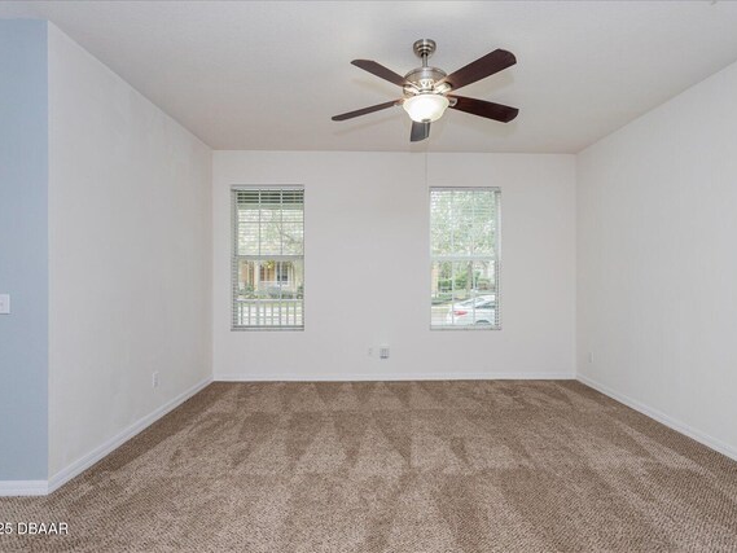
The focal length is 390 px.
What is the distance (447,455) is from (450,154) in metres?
3.26

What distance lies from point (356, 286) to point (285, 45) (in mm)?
2631

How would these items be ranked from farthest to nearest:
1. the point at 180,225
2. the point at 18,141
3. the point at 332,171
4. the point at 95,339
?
1. the point at 332,171
2. the point at 180,225
3. the point at 95,339
4. the point at 18,141

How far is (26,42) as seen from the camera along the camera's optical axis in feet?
7.26

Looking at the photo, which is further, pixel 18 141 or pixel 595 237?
pixel 595 237

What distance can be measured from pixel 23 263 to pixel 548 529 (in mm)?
3065

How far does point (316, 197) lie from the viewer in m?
4.52

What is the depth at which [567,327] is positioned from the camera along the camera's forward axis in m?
4.54

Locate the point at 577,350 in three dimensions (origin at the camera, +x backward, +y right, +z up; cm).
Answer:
(-450, 244, -86)

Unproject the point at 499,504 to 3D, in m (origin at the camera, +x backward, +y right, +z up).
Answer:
(-2.06, 0.70, -1.21)

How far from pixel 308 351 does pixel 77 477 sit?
94.0 inches

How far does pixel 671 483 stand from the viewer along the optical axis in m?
2.22

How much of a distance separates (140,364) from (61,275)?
3.49ft

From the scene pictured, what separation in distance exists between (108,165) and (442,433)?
308 cm

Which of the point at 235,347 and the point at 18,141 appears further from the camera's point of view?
the point at 235,347

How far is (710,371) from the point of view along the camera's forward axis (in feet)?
8.88

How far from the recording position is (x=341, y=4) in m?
2.05

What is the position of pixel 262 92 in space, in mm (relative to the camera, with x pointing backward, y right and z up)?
(-3025, -810, 1411)

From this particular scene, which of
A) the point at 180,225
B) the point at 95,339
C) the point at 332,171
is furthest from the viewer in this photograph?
the point at 332,171

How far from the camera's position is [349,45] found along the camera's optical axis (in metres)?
2.40

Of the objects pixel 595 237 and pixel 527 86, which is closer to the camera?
pixel 527 86

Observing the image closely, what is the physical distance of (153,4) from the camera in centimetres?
207

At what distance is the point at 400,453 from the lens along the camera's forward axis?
265 centimetres
